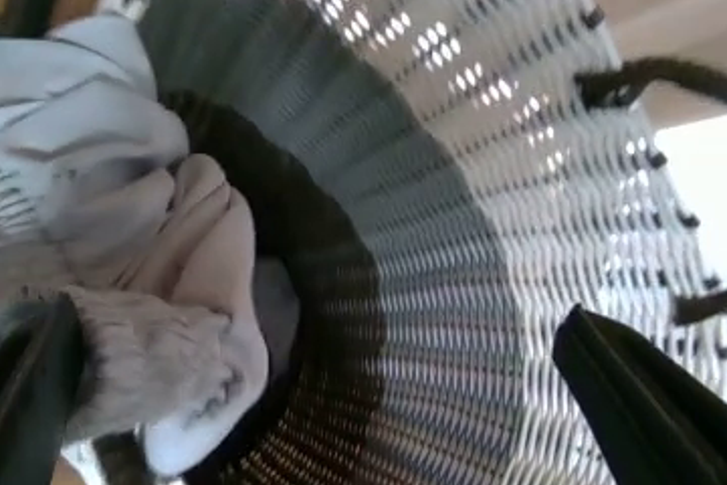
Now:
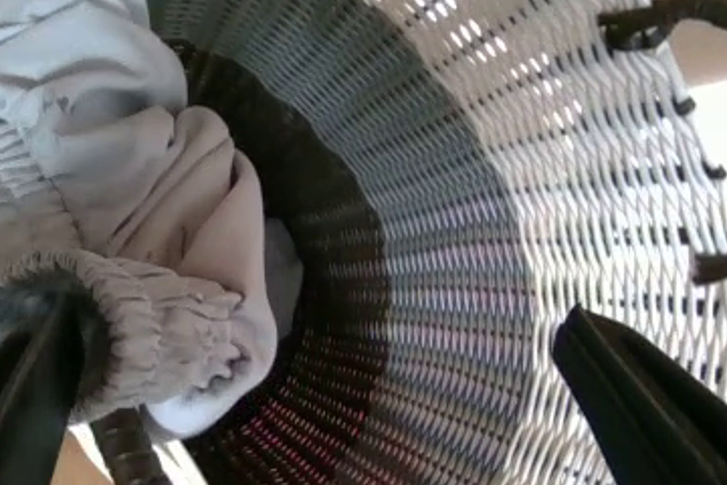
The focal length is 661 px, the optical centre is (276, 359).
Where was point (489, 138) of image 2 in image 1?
[477, 184]
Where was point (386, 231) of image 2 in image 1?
[381, 270]
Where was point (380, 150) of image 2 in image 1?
[374, 194]
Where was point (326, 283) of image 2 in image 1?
[322, 320]
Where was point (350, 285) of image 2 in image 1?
[345, 322]
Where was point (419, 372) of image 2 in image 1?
[413, 407]
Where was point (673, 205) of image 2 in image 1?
[651, 250]
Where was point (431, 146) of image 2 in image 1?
[422, 191]
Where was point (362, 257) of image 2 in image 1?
[357, 295]
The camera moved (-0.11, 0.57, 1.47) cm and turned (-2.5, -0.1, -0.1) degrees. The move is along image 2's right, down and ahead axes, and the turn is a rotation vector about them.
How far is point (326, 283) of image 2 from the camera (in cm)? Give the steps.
In image 1: (322, 320)
Lens distortion: small
Without the rotation = (322, 320) rotated by (2.5, 0.1, 0.1) degrees = (323, 291)
Shift in y = 291 - 283 = 8 px, too small to triangulate
Estimated depth ≈ 68.6 cm
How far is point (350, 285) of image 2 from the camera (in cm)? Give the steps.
In image 1: (345, 322)
Lens distortion: small
Without the rotation = (345, 322) rotated by (2.5, 0.1, 0.1) degrees = (346, 293)
Shift in y = 293 - 285 = 8 px, too small to triangulate
Estimated depth ≈ 65.6 cm
